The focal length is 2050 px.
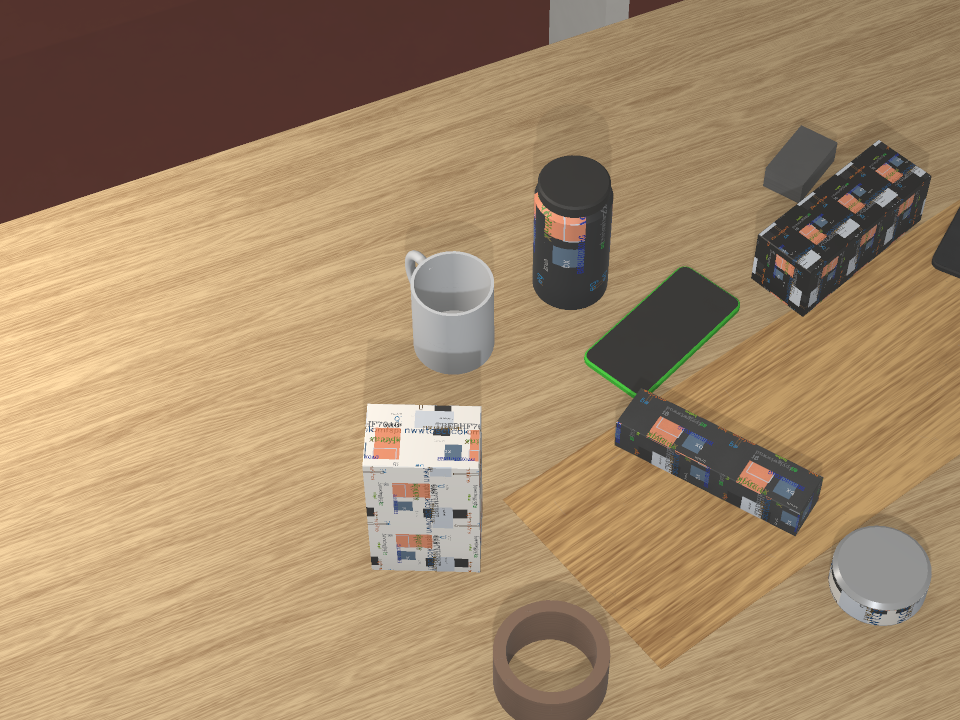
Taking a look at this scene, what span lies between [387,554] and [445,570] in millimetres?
56

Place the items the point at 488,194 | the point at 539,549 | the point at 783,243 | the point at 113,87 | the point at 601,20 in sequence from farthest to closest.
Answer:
1. the point at 113,87
2. the point at 601,20
3. the point at 488,194
4. the point at 783,243
5. the point at 539,549

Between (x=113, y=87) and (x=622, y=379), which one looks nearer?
(x=622, y=379)

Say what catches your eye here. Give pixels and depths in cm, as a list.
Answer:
- mug (451, 293): 195.7 cm
- box (840, 227): 195.4 cm

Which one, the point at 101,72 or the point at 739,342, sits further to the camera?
the point at 101,72

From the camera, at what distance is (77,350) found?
77.01 inches

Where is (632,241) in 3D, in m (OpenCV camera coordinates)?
(0.151, -0.118, 2.034)

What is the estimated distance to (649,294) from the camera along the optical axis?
198.4cm

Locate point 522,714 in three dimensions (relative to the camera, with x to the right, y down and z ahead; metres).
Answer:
(0.035, 0.294, 1.702)

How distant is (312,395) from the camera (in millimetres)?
1922

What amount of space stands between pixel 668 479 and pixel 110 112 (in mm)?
1732

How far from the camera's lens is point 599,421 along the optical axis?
1.902 meters

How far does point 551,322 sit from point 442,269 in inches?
4.89

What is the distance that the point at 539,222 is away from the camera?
1.900 meters

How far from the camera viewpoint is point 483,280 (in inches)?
75.53

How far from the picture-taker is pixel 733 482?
5.965 feet

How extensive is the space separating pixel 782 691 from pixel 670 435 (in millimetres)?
255

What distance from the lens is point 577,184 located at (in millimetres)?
1878
